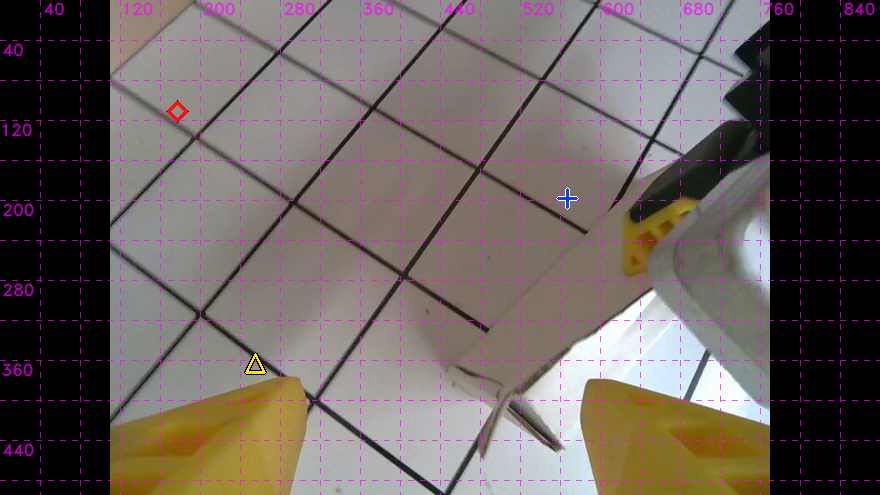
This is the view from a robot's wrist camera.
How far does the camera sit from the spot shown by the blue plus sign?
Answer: Approximately 30.9 cm.
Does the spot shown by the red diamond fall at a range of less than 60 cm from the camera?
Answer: Yes.
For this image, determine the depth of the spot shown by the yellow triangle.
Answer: Approximately 27.0 cm.
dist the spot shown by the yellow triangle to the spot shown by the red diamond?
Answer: Approximately 21.5 cm.
